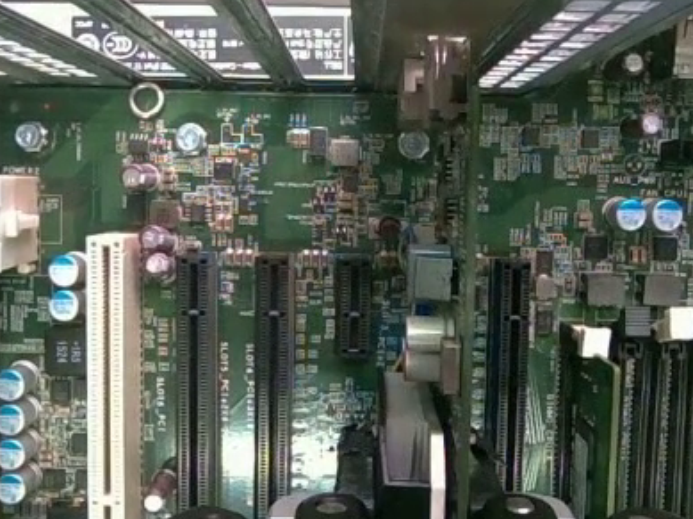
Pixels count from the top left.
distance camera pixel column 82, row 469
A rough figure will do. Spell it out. Nineteen centimetres.
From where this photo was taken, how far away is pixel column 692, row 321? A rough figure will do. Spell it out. Seventeen centimetres.
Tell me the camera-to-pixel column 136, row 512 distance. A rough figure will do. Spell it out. Nineteen centimetres.
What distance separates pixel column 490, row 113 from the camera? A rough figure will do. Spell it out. Eighteen centimetres.
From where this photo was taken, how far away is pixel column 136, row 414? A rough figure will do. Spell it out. Nineteen centimetres.
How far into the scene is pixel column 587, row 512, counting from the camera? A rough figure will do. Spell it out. Eighteen centimetres.
